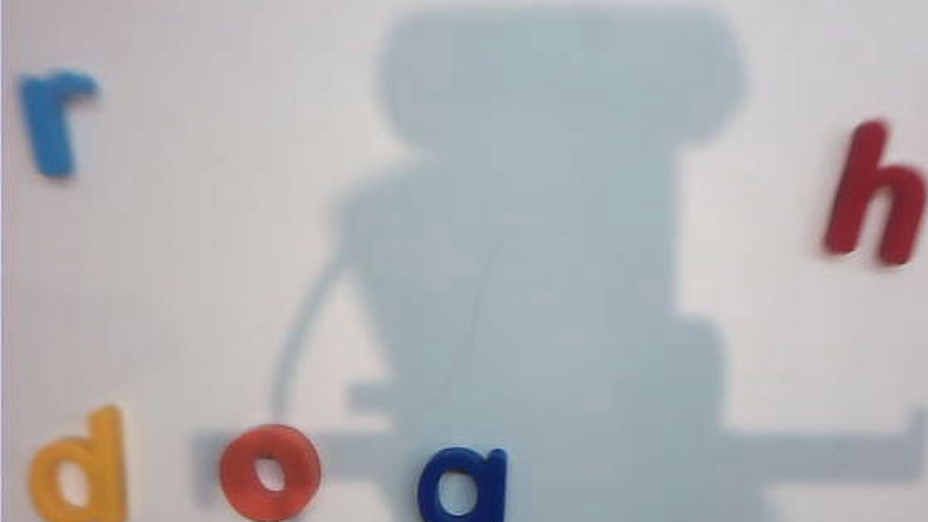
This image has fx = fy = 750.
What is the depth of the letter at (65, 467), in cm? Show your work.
True size ≈ 2.5 cm
Edge pixels: (30, 467), (123, 467)
Apparent size = 123 - 30 = 93 px
Depth = focal length × true size / apparent size = 750 × 2.5 / 93 = 20.2 cm
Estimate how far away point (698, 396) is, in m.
0.19
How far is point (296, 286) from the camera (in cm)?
18.8
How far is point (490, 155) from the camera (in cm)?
18.3
